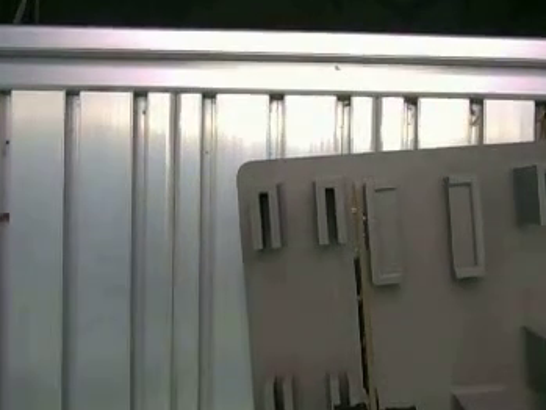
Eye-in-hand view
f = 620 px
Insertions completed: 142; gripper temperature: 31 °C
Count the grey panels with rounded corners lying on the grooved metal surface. Just one
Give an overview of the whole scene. A silver metal surface with long parallel grooves fills much of the view, with a metal rail running across the top and darkness beyond it. A grey panel with a rounded corner rests on the right side, carrying several raised rectangular fittings. A narrow gap with a tan edge runs down through the panel.
Please give distance of the point at 420,202 from the plate near 307,330. Report lengths in millimeters. Answer in a sentence. It comes to 99 millimeters.
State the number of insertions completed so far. 142 insertions have been completed.
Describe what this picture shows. A flat grey panel with raised rectangular fittings lies on a shiny, grooved metal surface.
